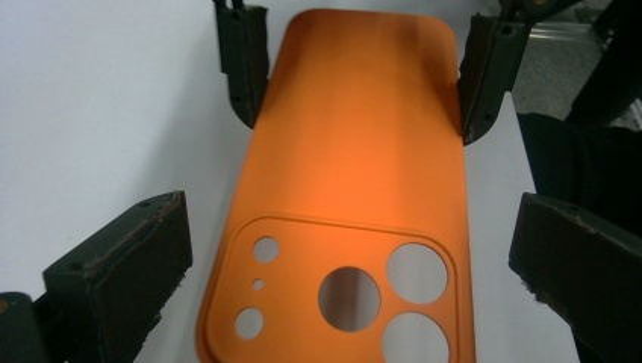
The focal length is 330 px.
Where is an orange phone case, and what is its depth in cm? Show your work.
Location: (350, 189)
Edges: (238, 186), (464, 186)
Span in the image = 464 - 238 = 226 px
Physical span ≈ 6.3 cm
Distance from the camera = focal length · physical span / span in the image = 330 · 6.3 / 226 = 9.2 cm
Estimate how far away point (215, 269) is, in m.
0.077
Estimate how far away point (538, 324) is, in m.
0.160
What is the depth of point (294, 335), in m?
0.070
